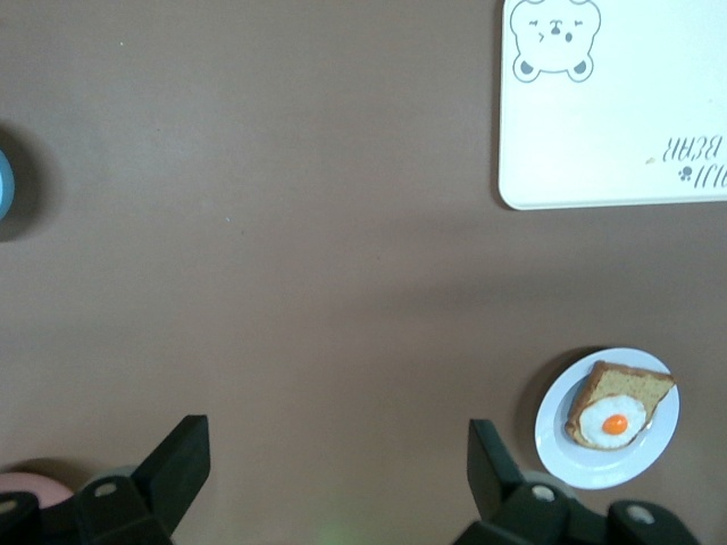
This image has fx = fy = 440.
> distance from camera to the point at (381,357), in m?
Approximately 0.593 m.
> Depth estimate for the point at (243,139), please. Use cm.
Approximately 51.4 cm.
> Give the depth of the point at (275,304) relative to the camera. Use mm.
Approximately 560 mm.
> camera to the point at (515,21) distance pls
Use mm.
Approximately 522 mm.
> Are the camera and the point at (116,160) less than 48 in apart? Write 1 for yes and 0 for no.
1
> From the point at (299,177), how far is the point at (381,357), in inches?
Approximately 10.1 in.
